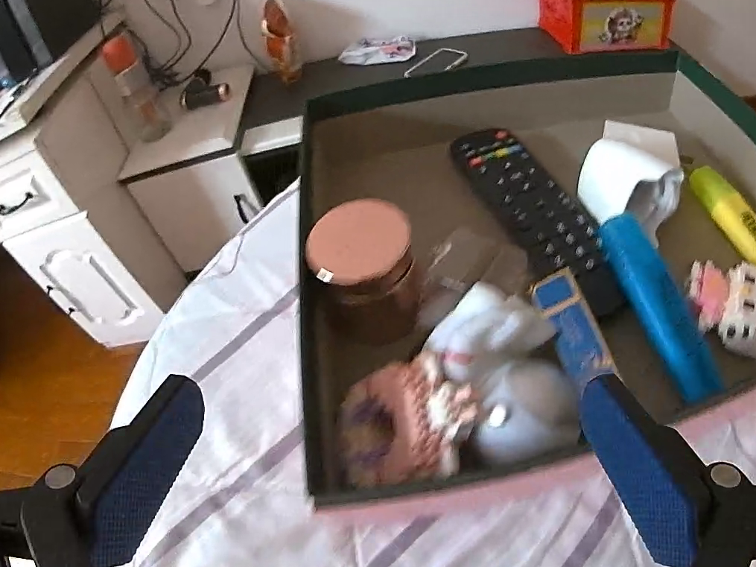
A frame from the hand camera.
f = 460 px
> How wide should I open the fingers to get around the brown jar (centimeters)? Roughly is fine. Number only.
4
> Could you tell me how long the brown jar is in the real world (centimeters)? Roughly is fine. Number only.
6
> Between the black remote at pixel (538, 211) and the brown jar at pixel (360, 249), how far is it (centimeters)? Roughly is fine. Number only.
10
